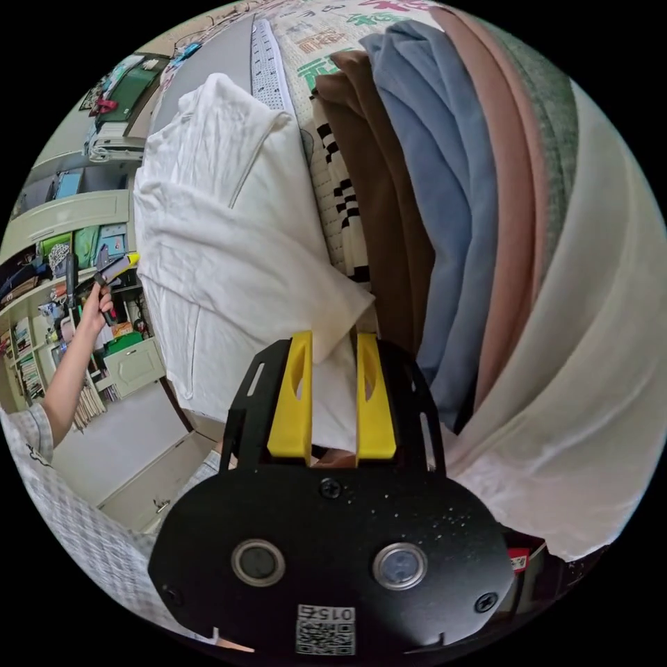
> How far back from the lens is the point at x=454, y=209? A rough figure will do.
8 centimetres
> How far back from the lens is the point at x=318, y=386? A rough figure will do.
22 centimetres
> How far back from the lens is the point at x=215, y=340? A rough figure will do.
28 centimetres
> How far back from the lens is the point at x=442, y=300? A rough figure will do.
11 centimetres
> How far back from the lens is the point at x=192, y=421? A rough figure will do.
207 centimetres
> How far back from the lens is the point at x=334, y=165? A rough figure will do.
14 centimetres
